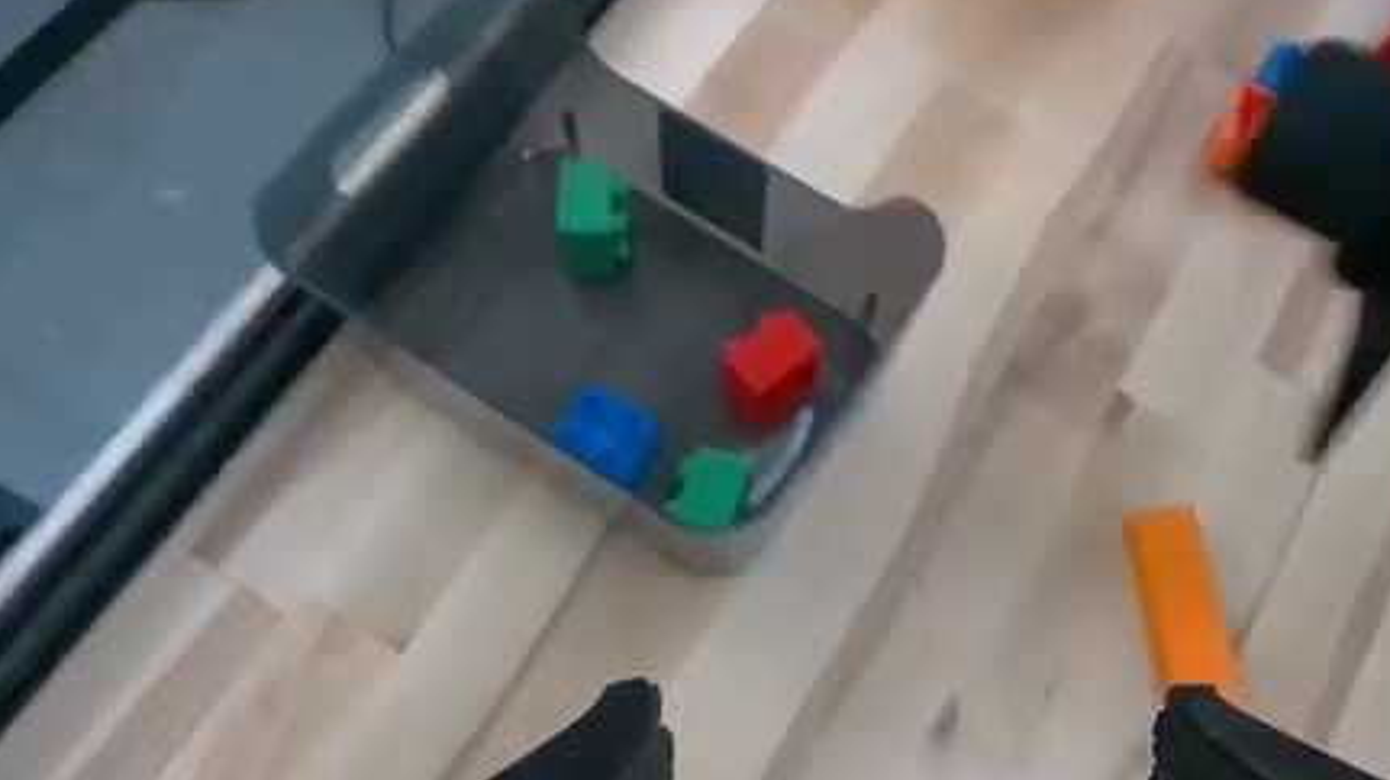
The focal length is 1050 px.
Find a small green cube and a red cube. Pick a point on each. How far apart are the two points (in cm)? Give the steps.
Small green cube: pixel (595, 220), depth ≈ 38.7 cm
Red cube: pixel (772, 359), depth ≈ 37.8 cm
Difference in the image plane ≈ 8.5 cm
Depth difference = 38.7 − 37.8 = 0.9 cm
Distance = √(difference in the image plane² + depth difference²) = √(8.5² + 0.9²) = 8.5 cm
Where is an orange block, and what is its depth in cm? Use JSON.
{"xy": [1169, 549], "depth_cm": 39.1}
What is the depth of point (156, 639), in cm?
36.6
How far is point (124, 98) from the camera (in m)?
1.390
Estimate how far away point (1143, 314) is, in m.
0.434
